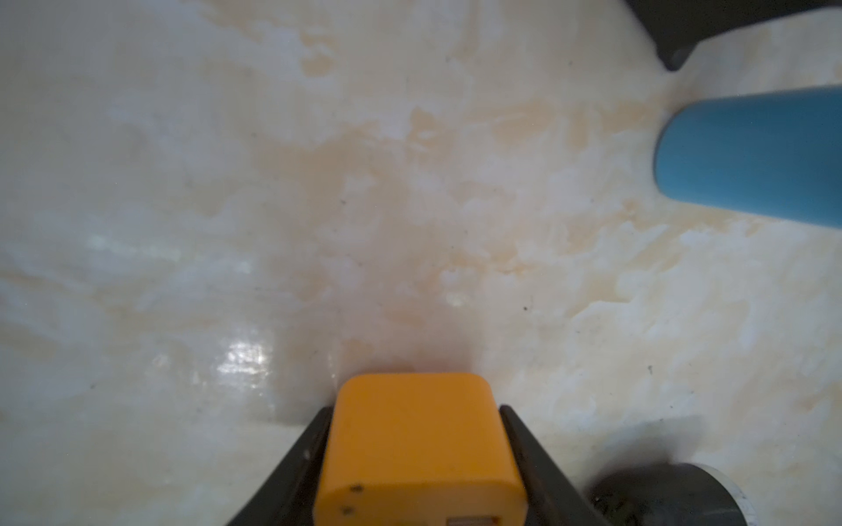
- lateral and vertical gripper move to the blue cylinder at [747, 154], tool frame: 82 mm to the right, then 76 mm up
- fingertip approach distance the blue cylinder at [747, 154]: 14 mm
